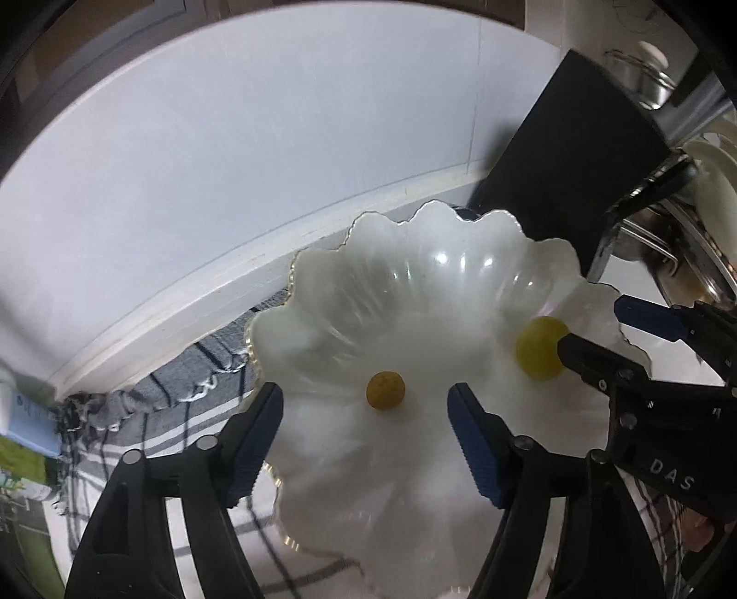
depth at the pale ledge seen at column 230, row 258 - 0.23 meters.
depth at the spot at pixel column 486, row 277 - 0.23 meters.
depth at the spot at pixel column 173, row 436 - 0.19 meters.
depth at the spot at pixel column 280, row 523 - 0.10 meters.
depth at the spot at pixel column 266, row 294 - 0.25 meters.
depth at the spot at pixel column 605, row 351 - 0.09 meters.
